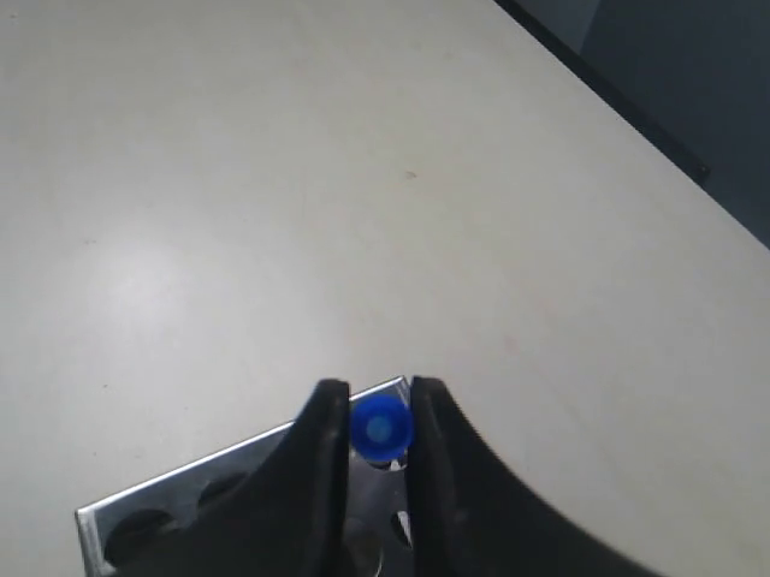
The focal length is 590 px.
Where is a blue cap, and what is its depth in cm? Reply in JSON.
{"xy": [380, 420], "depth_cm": 11.4}
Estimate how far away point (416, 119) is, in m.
0.460
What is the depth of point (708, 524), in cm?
28.1
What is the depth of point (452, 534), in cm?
6.8
